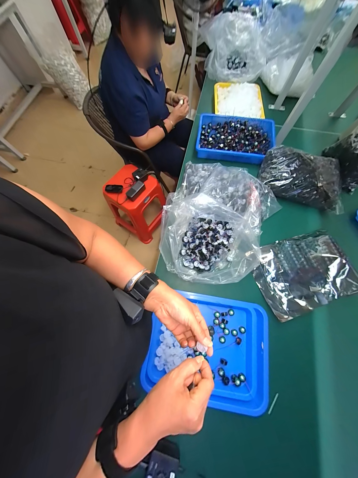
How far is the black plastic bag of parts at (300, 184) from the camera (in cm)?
67.8
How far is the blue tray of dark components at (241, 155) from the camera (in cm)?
79.2
